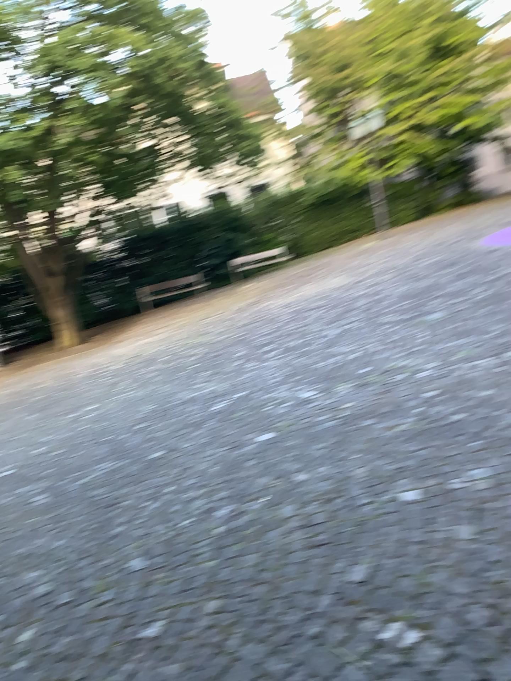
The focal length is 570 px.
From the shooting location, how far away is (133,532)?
304 cm

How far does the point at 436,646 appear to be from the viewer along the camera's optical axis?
1.69 meters

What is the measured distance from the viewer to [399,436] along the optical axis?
321cm

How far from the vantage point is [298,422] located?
12.9ft

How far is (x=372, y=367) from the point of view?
462 cm

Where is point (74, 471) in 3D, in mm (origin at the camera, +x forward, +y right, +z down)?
(4355, -1384, 1062)

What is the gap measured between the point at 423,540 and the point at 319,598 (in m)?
0.47

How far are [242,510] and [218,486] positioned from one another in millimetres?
402

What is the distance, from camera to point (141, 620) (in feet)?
7.44

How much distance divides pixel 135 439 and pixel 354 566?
9.40 feet

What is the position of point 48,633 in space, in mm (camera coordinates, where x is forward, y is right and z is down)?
(2381, -869, 1264)

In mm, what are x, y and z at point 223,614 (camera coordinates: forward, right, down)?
(2152, -117, 1072)

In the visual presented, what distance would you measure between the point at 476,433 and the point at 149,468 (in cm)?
217

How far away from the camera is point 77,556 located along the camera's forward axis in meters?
2.96

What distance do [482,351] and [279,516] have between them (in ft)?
7.38

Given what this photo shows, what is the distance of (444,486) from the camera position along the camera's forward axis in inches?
100

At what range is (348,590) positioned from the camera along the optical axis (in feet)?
6.75

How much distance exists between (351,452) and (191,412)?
6.83ft
